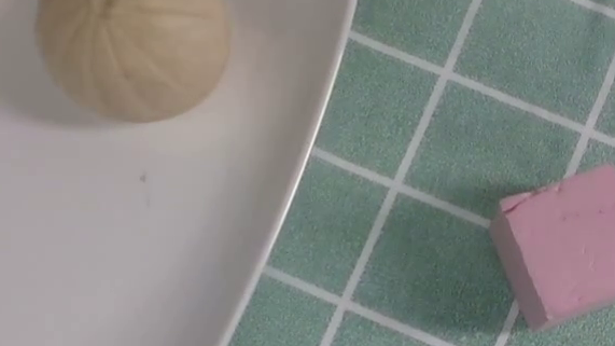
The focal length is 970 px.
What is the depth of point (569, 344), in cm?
29.8
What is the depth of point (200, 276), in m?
0.28
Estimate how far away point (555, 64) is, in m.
0.32
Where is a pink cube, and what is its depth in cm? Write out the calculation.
Position in the image: (572, 243)
Opposite edges: (552, 186), (596, 308)
Size in pixels = √((596 - 552)² + (308 - 186)²) = 130 px
Physical size ≈ 3.6 cm
Distance from the camera = focal length × physical size / size in pixels = 970 × 3.6 / 130 = 26.9 cm
